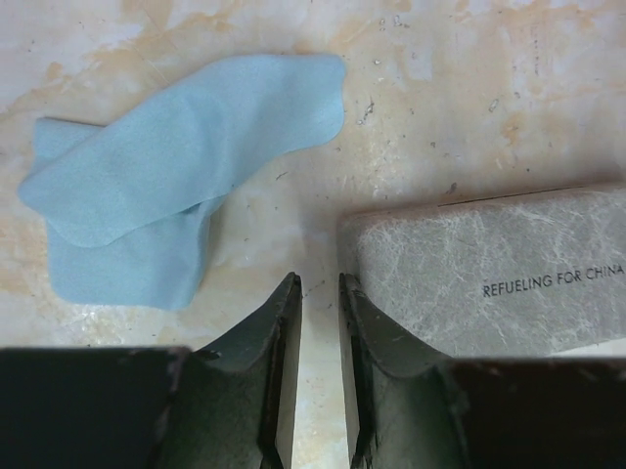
In this picture, how far from the camera is point (107, 106)? Reply in plain English. -> The camera's distance to point (107, 106) comes out to 14.4 centimetres.
In this picture, how far from the camera is point (553, 144)? Reply in plain English. -> The camera's distance to point (553, 144) comes out to 18.5 centimetres.
In this picture, how far from the camera is point (225, 219)? Reply in plain English. -> The camera's distance to point (225, 219) comes out to 16.0 centimetres.
In this picture, how far from the camera is point (463, 127)? Reply in plain English. -> The camera's distance to point (463, 127) comes out to 17.4 centimetres.
